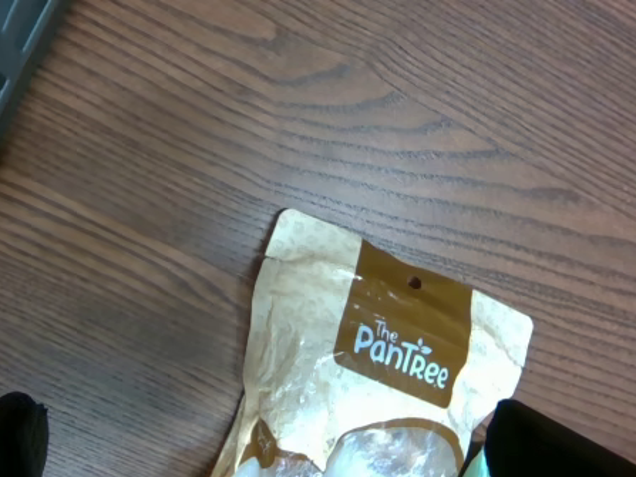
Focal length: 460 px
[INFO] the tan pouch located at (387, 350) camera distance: 8.5 inches
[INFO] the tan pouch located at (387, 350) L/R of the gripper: right
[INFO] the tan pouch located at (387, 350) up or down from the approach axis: down
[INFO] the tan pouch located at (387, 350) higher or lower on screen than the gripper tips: higher
